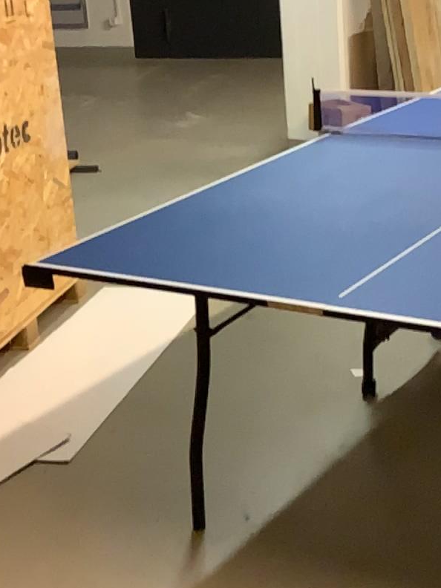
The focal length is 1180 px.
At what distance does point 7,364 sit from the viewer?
4.10 meters

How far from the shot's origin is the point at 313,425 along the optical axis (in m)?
3.46

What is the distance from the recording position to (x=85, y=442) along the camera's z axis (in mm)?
3474

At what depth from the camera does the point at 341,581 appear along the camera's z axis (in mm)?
2681

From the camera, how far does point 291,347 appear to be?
13.1 feet

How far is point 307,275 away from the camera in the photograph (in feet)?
7.63

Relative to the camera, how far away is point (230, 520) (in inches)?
117
